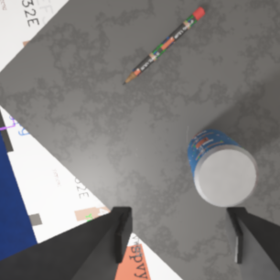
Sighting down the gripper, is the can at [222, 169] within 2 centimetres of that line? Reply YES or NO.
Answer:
NO
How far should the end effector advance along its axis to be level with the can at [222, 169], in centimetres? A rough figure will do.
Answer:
15 centimetres
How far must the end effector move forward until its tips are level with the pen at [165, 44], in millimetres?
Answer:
261 millimetres
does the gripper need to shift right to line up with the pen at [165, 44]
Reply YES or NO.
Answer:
NO
